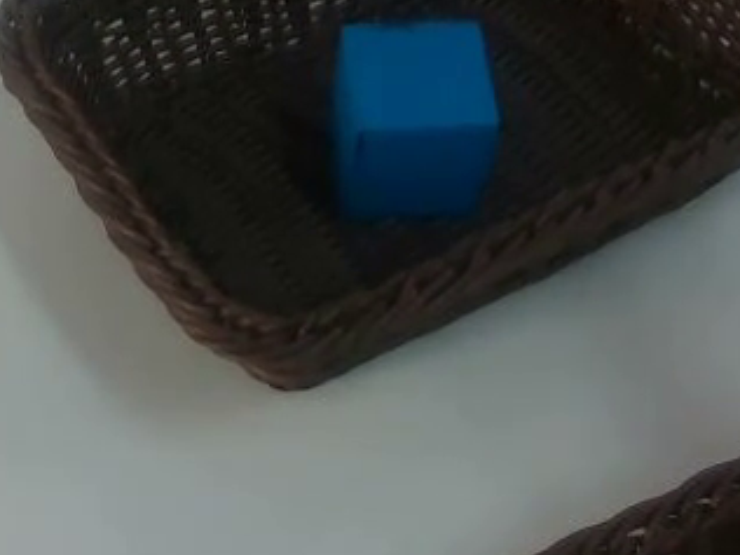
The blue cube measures 2.2 inches across.
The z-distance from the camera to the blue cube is 19.5 inches.
